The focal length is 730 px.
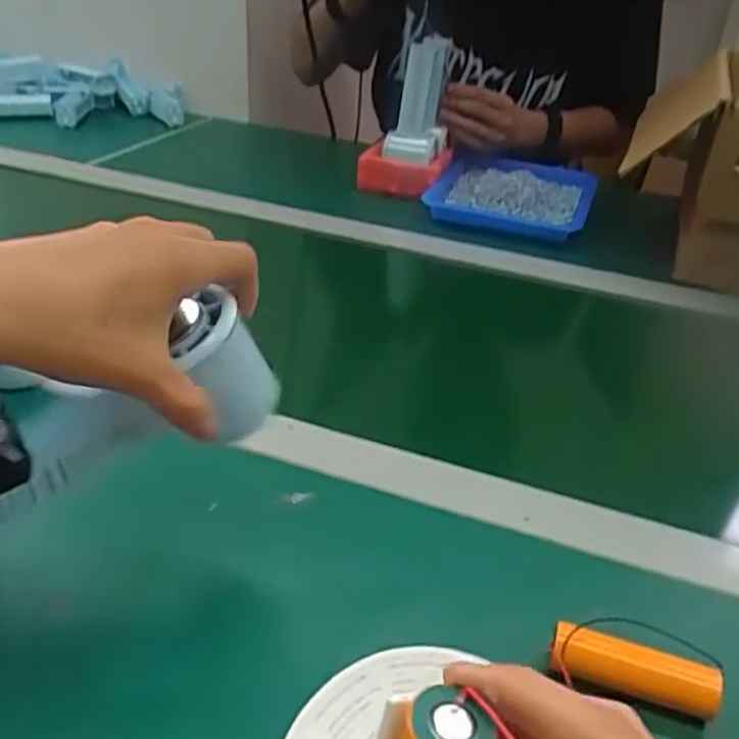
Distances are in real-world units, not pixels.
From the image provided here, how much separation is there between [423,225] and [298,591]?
47.6 cm

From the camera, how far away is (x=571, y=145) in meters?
1.002

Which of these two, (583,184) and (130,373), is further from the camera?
(583,184)

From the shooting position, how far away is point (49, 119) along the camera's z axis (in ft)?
3.323

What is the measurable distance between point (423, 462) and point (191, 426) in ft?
0.610

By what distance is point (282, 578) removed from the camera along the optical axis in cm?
39.4

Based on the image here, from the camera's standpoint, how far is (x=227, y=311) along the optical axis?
0.320m

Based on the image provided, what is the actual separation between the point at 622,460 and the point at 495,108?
506 millimetres

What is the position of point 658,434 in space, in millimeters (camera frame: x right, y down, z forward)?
(378, 85, 954)

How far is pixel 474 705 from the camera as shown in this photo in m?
0.177

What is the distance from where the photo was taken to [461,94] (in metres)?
0.835

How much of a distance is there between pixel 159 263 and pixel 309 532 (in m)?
0.184

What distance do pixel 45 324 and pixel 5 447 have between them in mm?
45

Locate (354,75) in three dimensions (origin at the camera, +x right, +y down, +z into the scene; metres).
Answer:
(-0.023, -0.464, 1.152)

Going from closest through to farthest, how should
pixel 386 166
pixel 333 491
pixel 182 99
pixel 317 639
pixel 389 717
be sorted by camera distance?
pixel 389 717
pixel 317 639
pixel 333 491
pixel 386 166
pixel 182 99

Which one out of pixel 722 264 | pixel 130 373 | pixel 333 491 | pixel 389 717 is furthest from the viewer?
pixel 722 264

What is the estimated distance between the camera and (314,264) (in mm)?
822

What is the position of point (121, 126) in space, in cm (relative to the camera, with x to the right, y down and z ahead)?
(-38.1, -37.5, 112.6)

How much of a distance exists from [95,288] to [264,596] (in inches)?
7.85

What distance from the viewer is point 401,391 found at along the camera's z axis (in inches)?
42.36

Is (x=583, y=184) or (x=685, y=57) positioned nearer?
(x=583, y=184)

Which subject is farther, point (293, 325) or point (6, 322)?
point (293, 325)

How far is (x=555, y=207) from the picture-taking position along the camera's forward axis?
2.745 feet
